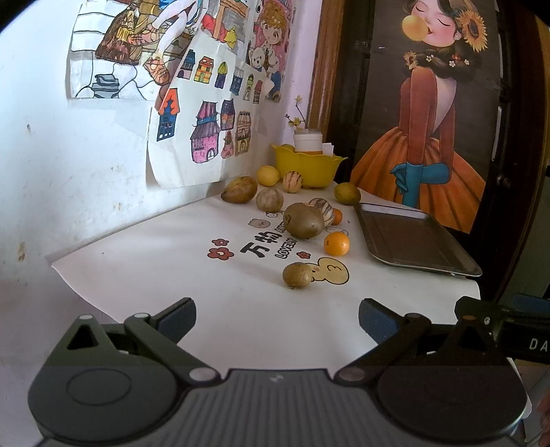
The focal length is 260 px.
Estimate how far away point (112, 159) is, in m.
0.257
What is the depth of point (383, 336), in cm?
10.3
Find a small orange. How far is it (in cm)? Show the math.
Pixel: (337, 242)
Endpoints: (323, 243), (349, 243)
Span in the image = 349 − 323 = 26 px
True span ≈ 3.6 cm
Distance = focal length × true span ÷ span in the image = 260 × 3.6 ÷ 26 = 36.0 cm
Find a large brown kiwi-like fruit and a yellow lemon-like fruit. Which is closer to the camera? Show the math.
Large brown kiwi-like fruit: pixel (304, 222), depth ≈ 35.4 cm
Yellow lemon-like fruit: pixel (268, 176), depth ≈ 63.5 cm
Compare the depths: 35.4 < 63.5
Answer: large brown kiwi-like fruit
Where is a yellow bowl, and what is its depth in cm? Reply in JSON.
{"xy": [318, 170], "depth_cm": 65.6}
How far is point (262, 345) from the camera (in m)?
0.183
